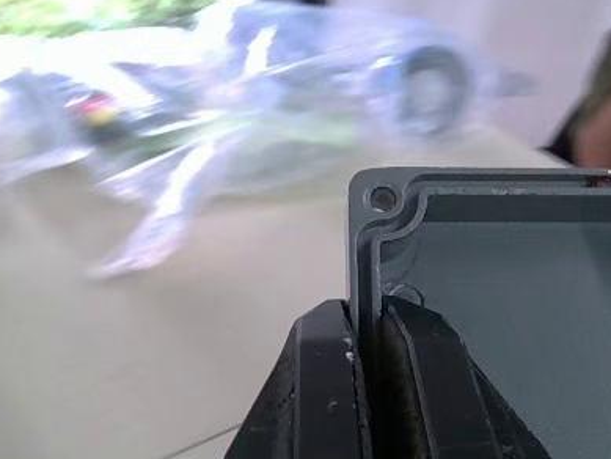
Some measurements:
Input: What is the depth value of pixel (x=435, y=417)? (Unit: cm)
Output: 6.3 cm
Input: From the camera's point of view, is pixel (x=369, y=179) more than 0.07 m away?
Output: Yes
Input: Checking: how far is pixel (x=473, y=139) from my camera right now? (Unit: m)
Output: 0.638 m
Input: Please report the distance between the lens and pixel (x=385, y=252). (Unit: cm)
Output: 10.1 cm
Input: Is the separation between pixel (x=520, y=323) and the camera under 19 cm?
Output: Yes
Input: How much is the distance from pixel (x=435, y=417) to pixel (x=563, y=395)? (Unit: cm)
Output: 5.1 cm
